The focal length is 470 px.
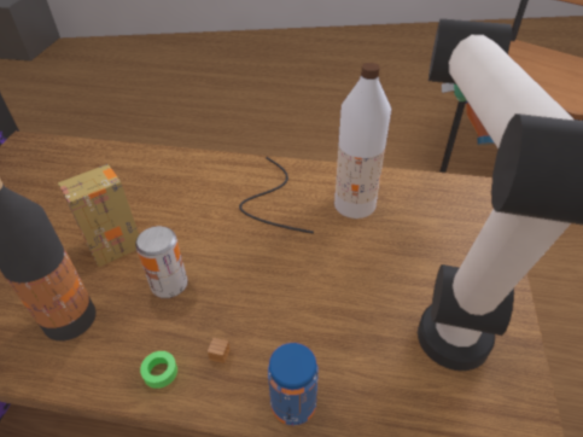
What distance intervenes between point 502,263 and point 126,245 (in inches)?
26.32

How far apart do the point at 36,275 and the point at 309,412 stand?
17.00 inches

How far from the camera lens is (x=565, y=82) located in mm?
1660

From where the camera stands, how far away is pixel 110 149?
1162 mm

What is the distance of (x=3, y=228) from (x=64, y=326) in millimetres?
215

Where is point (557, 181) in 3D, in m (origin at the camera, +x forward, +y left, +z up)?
(0.375, -0.213, 0.029)

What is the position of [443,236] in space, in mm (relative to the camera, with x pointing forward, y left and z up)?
(935, -305, -36)

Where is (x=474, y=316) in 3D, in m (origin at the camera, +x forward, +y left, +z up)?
(0.650, -0.256, -0.137)

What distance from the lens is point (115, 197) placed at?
0.819 m

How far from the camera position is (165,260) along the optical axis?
76.5 cm

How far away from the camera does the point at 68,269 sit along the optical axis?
711 millimetres

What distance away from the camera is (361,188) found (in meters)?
0.919

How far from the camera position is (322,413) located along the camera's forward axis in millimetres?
680

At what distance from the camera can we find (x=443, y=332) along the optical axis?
0.721 m

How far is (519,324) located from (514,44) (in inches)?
59.00

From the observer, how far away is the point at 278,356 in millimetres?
613
